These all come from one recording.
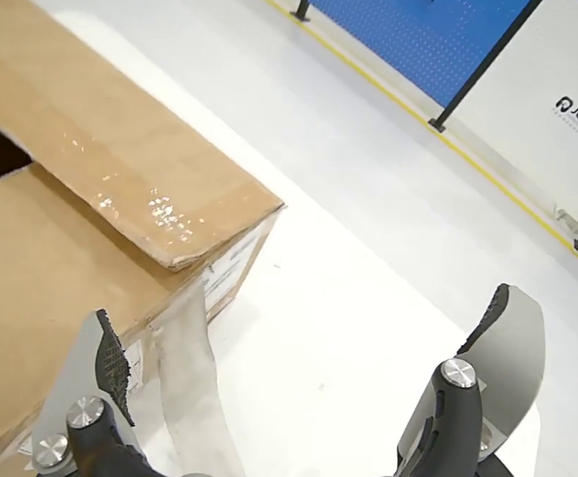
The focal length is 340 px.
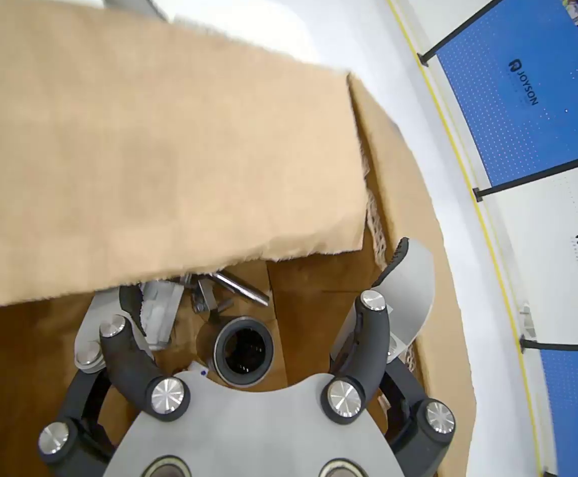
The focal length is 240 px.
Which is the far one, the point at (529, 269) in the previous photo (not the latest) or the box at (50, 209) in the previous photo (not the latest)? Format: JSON {"answer": "point at (529, 269) in the previous photo (not the latest)"}
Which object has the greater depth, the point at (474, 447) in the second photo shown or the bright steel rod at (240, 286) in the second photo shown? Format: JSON {"answer": "point at (474, 447) in the second photo shown"}
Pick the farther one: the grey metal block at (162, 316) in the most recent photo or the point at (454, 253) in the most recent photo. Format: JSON {"answer": "point at (454, 253) in the most recent photo"}
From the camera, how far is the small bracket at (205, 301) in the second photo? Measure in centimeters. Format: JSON {"answer_cm": 22}
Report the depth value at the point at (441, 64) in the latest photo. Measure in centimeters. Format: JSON {"answer_cm": 230}
